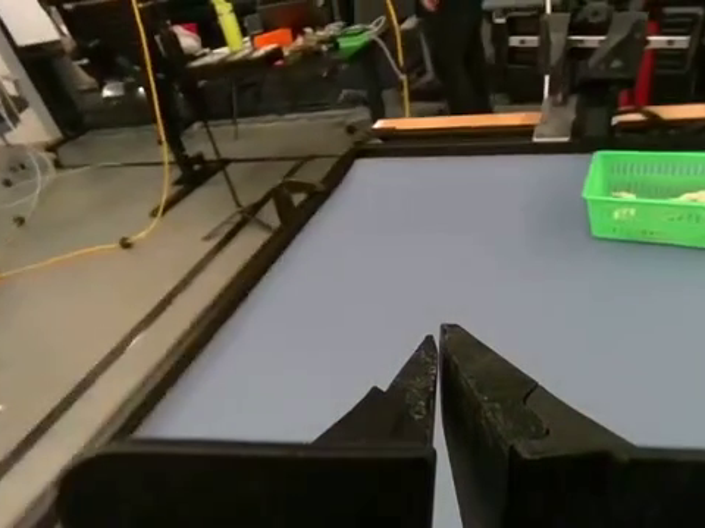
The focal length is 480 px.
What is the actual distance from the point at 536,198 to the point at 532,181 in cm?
4.8

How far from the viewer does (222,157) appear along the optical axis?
3432 mm

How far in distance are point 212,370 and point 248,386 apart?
0.051 m

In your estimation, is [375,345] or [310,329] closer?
[375,345]

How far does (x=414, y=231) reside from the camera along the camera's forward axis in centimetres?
58.9

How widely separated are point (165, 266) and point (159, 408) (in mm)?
2172

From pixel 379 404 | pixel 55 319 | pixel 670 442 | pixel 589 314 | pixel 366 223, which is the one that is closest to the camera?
pixel 379 404

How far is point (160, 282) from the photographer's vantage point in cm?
233.6

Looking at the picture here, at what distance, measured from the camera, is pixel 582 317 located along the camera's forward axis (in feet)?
1.345

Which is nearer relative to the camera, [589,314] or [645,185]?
[589,314]

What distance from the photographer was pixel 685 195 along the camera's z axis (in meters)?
0.499

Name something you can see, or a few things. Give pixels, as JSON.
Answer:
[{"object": "green basket", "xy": [673, 198]}]

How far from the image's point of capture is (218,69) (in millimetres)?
2426

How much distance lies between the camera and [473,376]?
7.9 centimetres

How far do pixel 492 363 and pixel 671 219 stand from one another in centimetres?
45.5

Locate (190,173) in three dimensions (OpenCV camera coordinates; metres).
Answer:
(-1.070, -0.598, 3.228)

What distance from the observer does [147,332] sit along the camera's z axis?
80.27 inches

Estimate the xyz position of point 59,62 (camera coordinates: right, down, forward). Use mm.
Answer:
(-2574, -1779, 4339)
